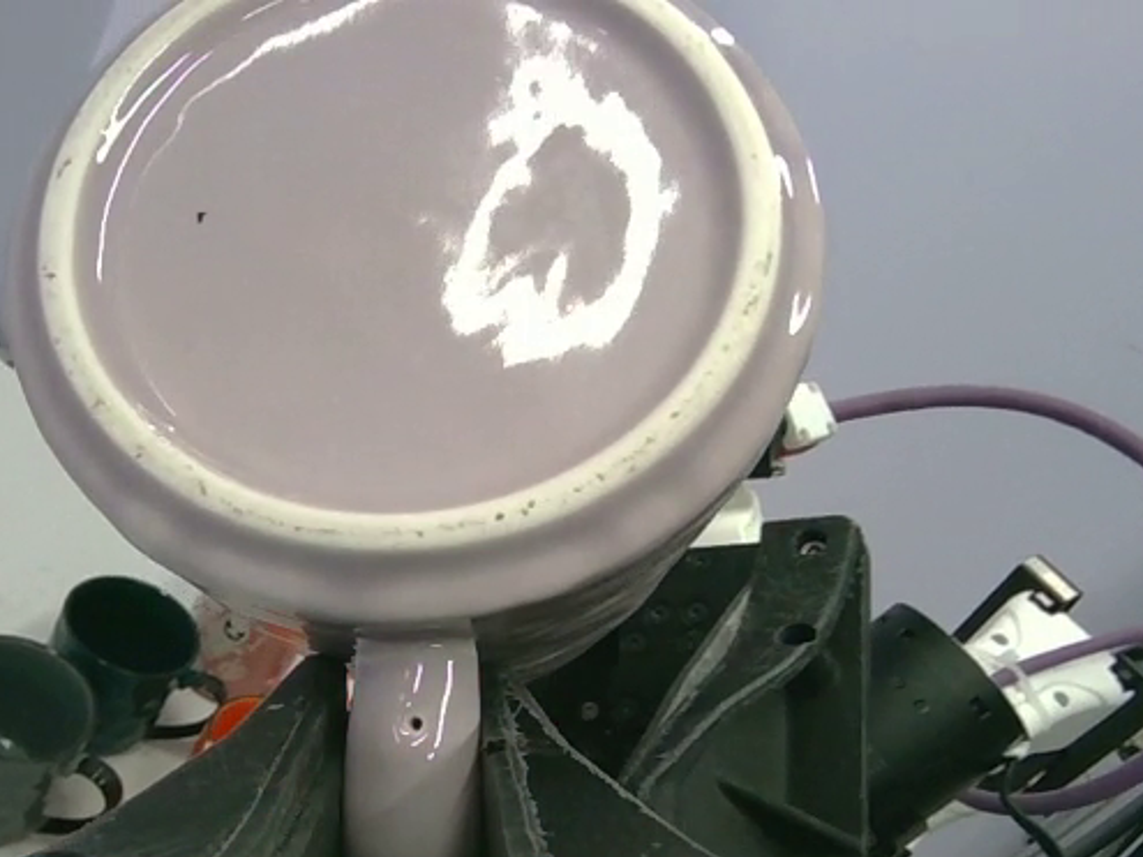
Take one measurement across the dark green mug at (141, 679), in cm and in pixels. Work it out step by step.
Physical size ≈ 11.3 cm
Edge pixels: (106, 578), (162, 737)
Apparent size = √((162 - 106)² + (737 - 578)²) = 169 px
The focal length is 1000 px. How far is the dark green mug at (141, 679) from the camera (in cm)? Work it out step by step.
Depth = focal length · physical size / apparent size = 1000 · 11.3 / 169 = 66.9 cm
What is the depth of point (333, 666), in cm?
13.2
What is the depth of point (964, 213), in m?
0.736
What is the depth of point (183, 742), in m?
0.685
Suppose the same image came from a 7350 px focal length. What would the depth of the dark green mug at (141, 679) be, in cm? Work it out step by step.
Depth = focal length · physical size / apparent size = 7350 · 11.3 / 169 = 491.4 cm
